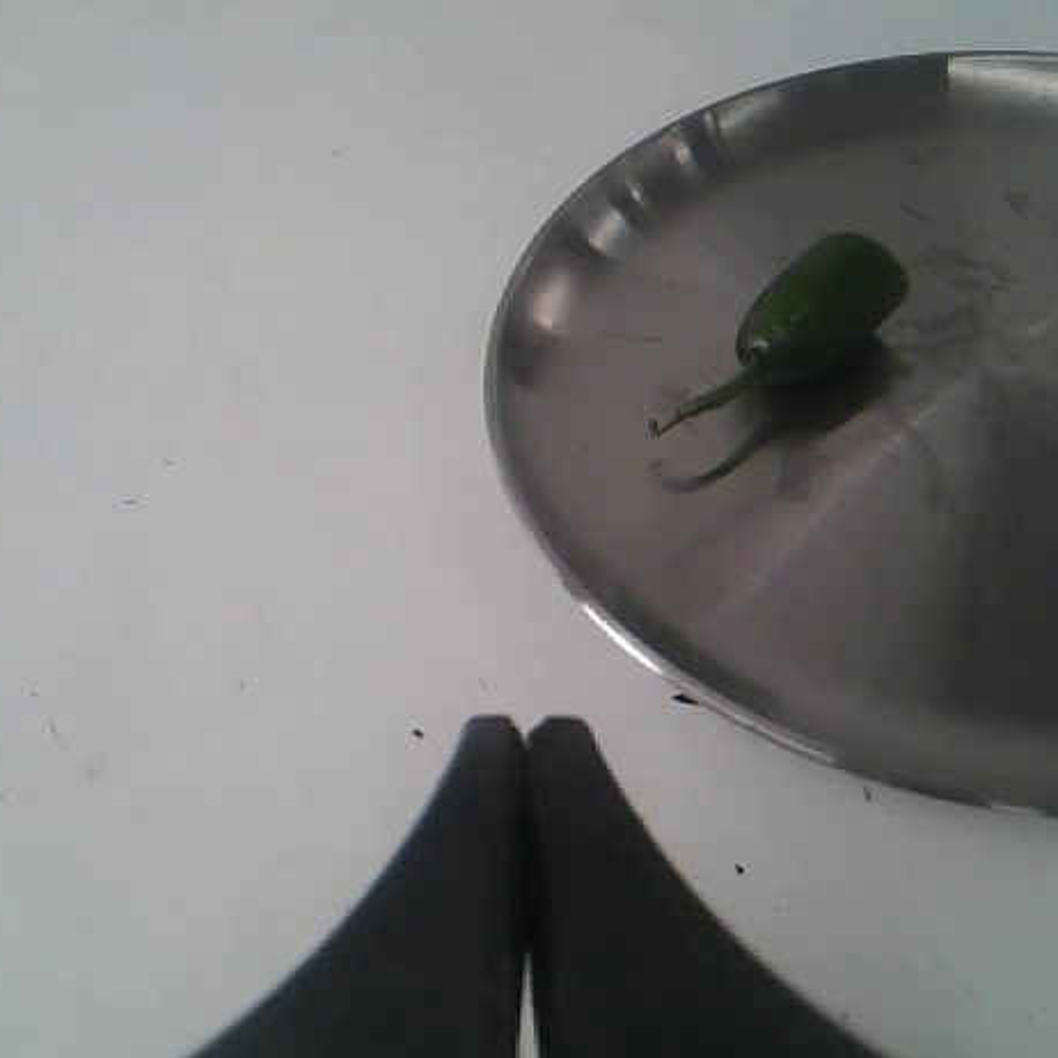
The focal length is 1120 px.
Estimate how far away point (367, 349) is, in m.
0.337
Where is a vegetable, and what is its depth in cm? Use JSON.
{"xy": [825, 301], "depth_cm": 28.7}
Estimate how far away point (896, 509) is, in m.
0.268
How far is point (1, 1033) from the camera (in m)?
0.213
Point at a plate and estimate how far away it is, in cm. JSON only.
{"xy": [928, 621], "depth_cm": 24.6}
